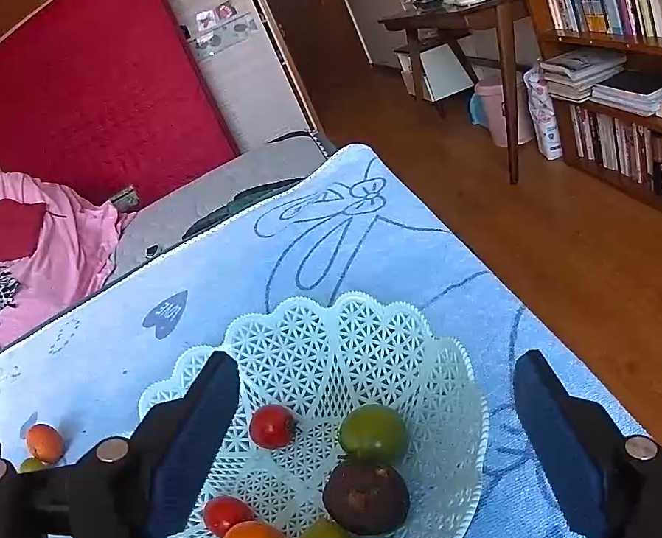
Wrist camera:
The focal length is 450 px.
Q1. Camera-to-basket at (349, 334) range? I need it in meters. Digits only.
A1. 0.28

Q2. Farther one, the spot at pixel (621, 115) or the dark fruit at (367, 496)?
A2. spot at pixel (621, 115)

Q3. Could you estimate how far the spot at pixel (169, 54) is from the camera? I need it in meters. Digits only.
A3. 2.70

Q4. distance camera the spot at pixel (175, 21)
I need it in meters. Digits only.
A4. 2.65

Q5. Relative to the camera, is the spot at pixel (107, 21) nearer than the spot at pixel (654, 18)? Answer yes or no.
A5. no

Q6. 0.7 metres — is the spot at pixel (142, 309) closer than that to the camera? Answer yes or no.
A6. yes

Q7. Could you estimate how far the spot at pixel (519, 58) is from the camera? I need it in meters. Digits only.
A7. 1.79

